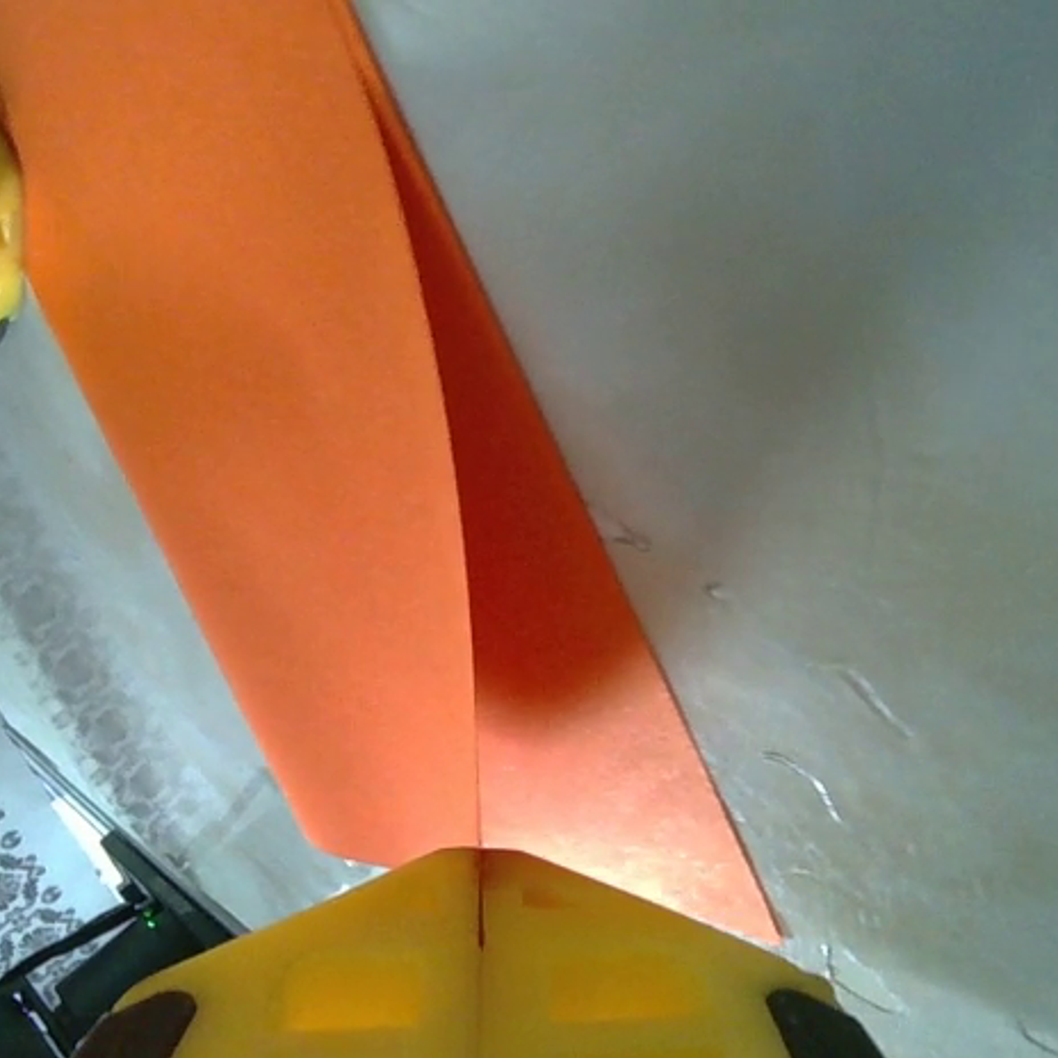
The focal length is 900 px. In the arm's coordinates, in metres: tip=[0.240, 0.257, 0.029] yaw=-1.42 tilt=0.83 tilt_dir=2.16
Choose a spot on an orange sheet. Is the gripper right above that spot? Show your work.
Orange sheet: pixel (283, 343)
Spot straight below the gripper: (582, 790)
Gap right in the picture ≈ -0.045 m
Gap up in the picture ≈ 0.040 m
Picture right, in the arm's axes = (cos(yaw), sin(yaw)) = (cos(-1.42), sin(-1.42)) = (0.150, -0.989)
Picture up, in the arm's axes = (-sin(yaw), cos(yaw)) = (0.989, 0.150)
Move = gap right * picture right + gap up * picture up = -0.045 * (0.150, -0.989) + 0.040 * (0.989, 0.150) = (0.033, 0.051) m
Goal = tip + move = (0.240, 0.257) + (0.033, 0.051) = (0.273, 0.308) m
Length of the move = sqrt(0.033^2 + 0.051^2) = 0.061 m
Lined up (within 0.02 m)? 0.061 >= 0.02, so no
